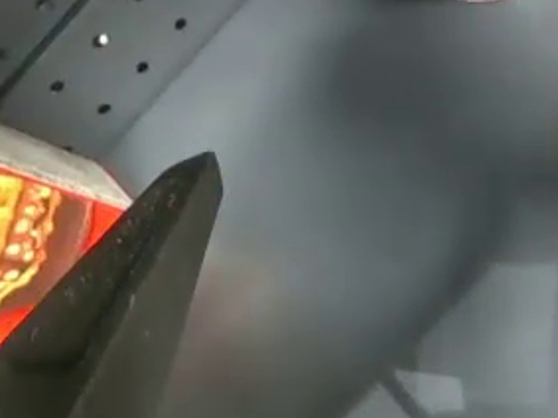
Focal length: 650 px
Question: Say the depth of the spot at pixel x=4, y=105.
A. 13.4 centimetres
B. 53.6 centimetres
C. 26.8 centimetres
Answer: C

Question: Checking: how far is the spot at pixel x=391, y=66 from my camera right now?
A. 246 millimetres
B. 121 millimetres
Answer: A

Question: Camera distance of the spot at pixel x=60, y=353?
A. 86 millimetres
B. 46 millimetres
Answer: A

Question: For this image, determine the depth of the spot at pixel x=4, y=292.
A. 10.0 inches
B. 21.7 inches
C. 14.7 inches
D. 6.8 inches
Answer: A

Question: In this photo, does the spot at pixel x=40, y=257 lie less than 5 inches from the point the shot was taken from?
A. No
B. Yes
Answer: A

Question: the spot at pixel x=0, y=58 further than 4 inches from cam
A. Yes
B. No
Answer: A

